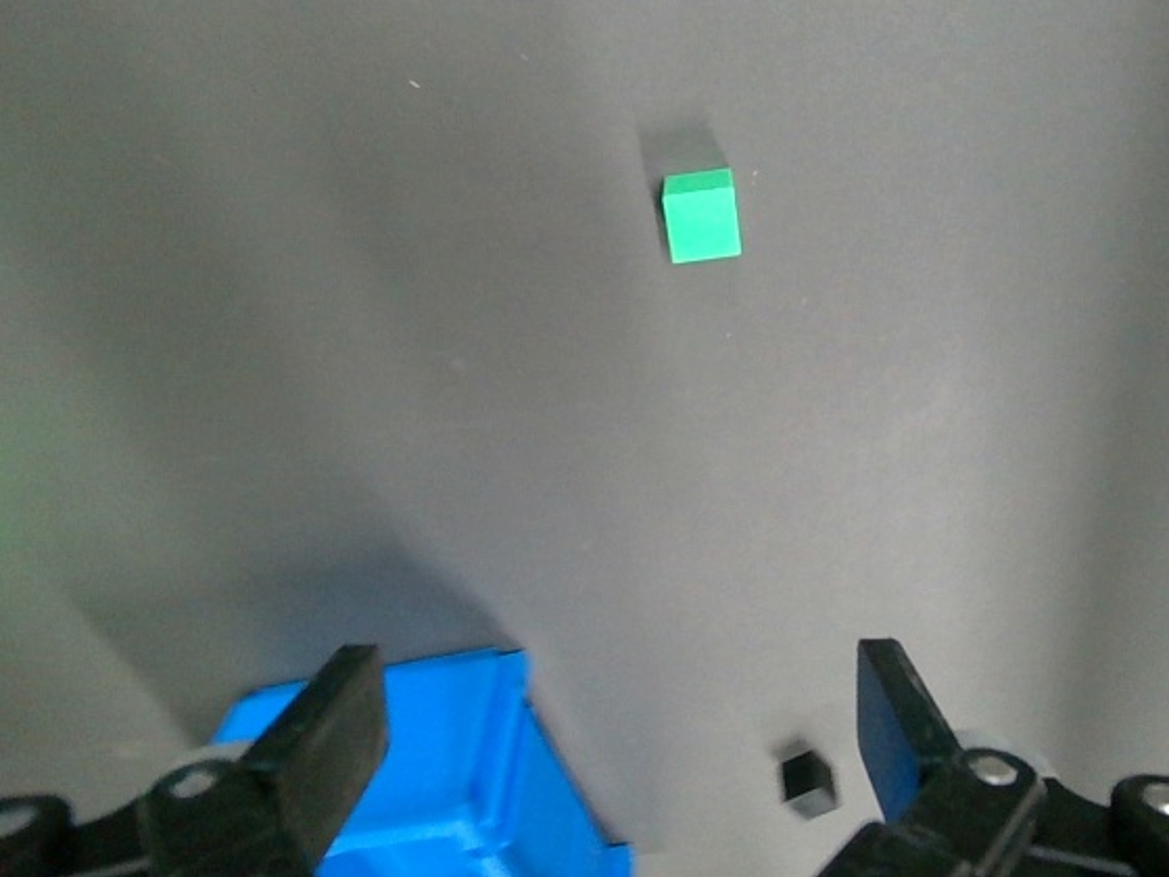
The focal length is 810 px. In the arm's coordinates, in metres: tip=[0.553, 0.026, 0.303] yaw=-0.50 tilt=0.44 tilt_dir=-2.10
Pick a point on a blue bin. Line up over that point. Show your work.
Blue bin: at (470, 798)
Spot straight below the gripper: (659, 214)
Offset right in the picture ≈ -0.121 m
Offset up in the picture ≈ -0.327 m
Picture right, in the arm's axes = (cos(yaw), sin(yaw)) = (cos(-0.50), sin(-0.50)) = (0.878, -0.479)
Picture up, in the arm's axes = (-sin(yaw), cos(yaw)) = (0.479, 0.878)
Move = offset right × picture right + offset up × picture up = -0.121 × (0.878, -0.479) + (-0.327) × (0.479, 0.878) = (-0.263, -0.229) m
New position = tip + move = (0.553, 0.026) + (-0.263, -0.229) = (0.290, -0.203) m
Length of the move = √((-0.263)² + (-0.229)²) = 0.349 m
Already lined up (within 0.02 m)? 0.349 ≥ 0.02, so no
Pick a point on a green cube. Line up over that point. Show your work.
Green cube: at (698, 201)
Spot straight below the gripper: (659, 214)
Offset right in the picture ≈ 0.020 m
Offset up in the picture ≈ 0.017 m
Picture right, in the arm's axes = (cos(yaw), sin(yaw)) = (cos(-0.50), sin(-0.50)) = (0.878, -0.479)
Picture up, in the arm's axes = (-sin(yaw), cos(yaw)) = (0.479, 0.878)
Move = offset right × picture right + offset up × picture up = 0.020 × (0.878, -0.479) + 0.017 × (0.479, 0.878) = (0.026, 0.005) m
New position = tip + move = (0.553, 0.026) + (0.026, 0.005) = (0.579, 0.031) m
Length of the move = √(0.026² + 0.005²) = 0.026 m
Already lined up (within 0.02 m)? 0.026 ≥ 0.02, so no
